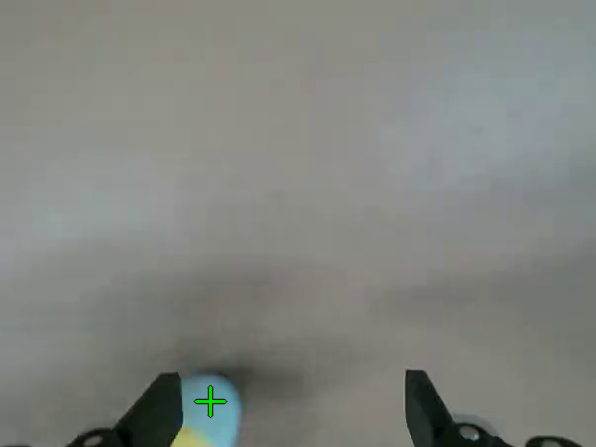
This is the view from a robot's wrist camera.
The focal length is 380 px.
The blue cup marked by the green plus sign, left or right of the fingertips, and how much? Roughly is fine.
Something like 3 inches to the left.
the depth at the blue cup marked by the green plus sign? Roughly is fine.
It's roughly 11 inches from the lens.
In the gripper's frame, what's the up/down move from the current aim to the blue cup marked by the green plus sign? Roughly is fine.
Offset is 3 inches down.
